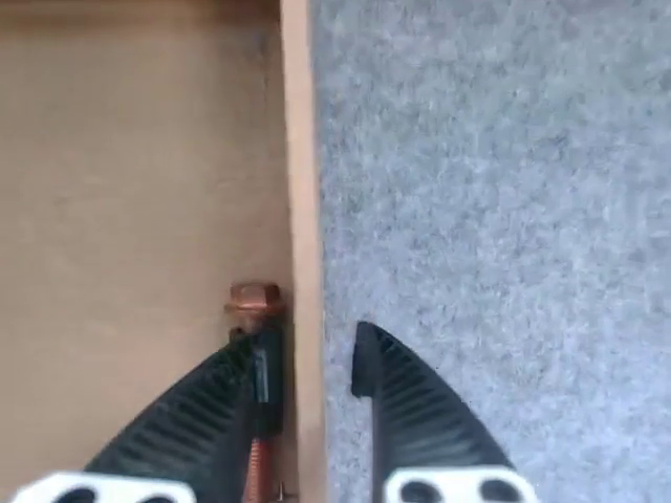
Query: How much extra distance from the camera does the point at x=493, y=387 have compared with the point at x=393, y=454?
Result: 8.5cm
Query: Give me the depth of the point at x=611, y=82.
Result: 16.4cm
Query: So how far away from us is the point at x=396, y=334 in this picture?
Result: 16.8cm
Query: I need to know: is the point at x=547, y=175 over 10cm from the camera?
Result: Yes
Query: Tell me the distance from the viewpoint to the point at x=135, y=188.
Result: 17.0cm
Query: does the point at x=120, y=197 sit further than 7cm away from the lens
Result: Yes
